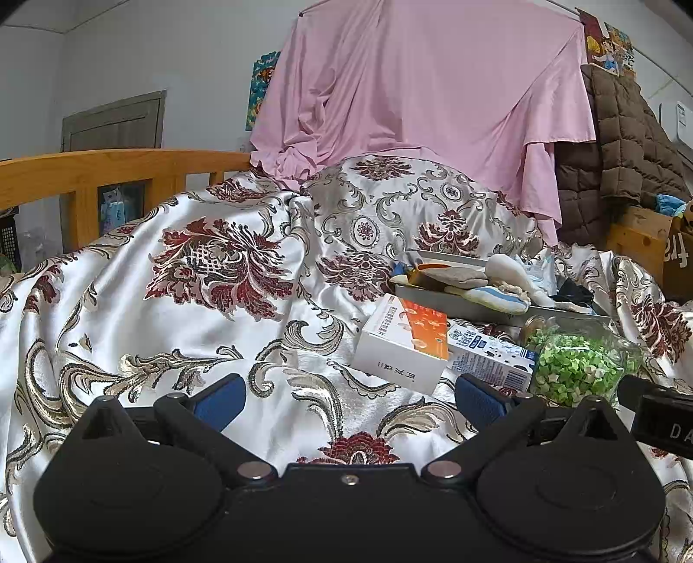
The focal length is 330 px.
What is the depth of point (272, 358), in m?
0.268
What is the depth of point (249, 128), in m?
1.219
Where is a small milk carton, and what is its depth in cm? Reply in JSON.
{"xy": [499, 362], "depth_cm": 31.7}
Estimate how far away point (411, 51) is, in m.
0.991
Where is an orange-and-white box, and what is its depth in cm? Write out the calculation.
Pixel: (403, 343)
Endpoints: (363, 328), (447, 358)
Size in pixels = √((447 - 363)² + (358 - 328)²) = 89 px
Physical size ≈ 7.6 cm
Depth = focal length · physical size / size in pixels = 330 · 7.6 / 89 = 28.2 cm
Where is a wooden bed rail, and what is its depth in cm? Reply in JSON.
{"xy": [174, 163], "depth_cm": 53.8}
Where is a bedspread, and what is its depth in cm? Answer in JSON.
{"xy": [254, 278], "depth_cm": 30.7}
